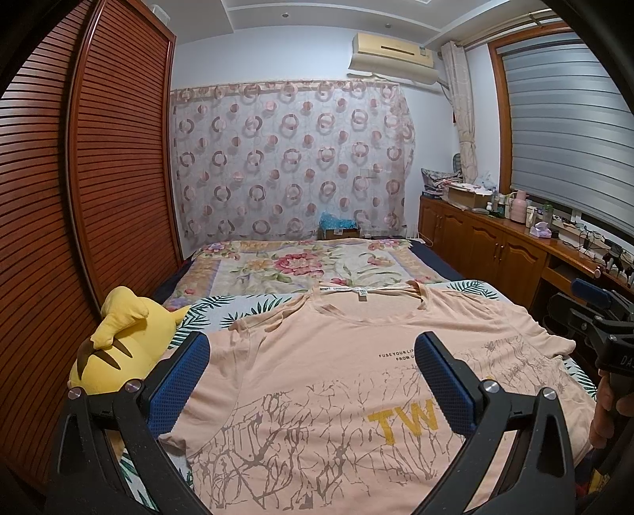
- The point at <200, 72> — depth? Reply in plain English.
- From where the picture was taken, the point at <200, 72> is about 155.2 cm away.
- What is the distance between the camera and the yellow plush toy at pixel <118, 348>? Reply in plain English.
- From the lens, the yellow plush toy at pixel <118, 348> is about 42.0 cm away.
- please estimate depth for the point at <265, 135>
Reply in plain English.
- The point at <265, 135> is at a depth of 188.6 cm.
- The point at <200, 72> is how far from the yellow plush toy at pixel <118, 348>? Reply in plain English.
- The straight-line distance between the yellow plush toy at pixel <118, 348> and the point at <200, 72> is 234.9 cm.
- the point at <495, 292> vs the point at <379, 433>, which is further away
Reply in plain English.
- Between the point at <379, 433> and the point at <495, 292>, the one that lies farther from the camera is the point at <495, 292>.
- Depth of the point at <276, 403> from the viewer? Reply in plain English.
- In this image, the depth of the point at <276, 403> is roughly 24.8 cm.
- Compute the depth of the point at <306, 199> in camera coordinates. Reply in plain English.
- Relative to the camera, the point at <306, 199> sits at a depth of 215.0 cm.
